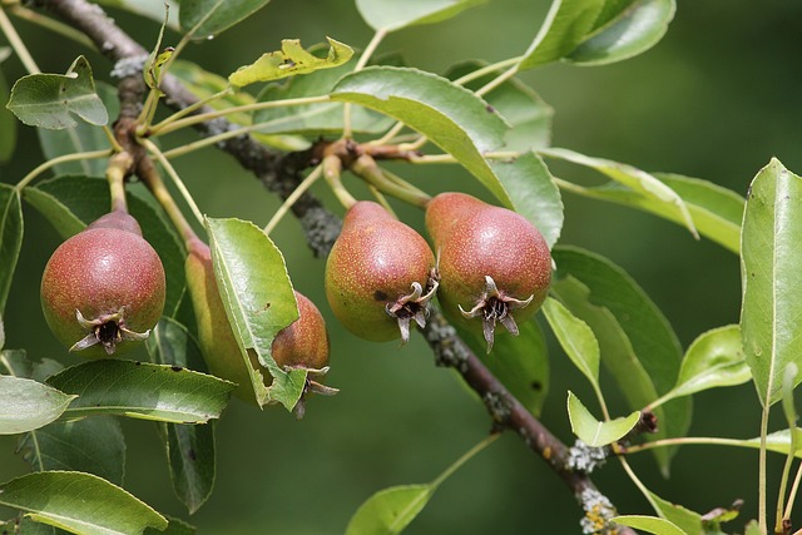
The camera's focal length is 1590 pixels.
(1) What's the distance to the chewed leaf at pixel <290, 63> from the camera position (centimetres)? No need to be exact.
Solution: 44 centimetres.
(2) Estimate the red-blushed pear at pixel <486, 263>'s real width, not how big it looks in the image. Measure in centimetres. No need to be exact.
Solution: 3 centimetres.
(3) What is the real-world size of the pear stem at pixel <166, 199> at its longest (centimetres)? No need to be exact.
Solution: 3 centimetres.
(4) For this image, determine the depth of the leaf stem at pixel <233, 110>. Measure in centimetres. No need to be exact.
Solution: 46 centimetres.
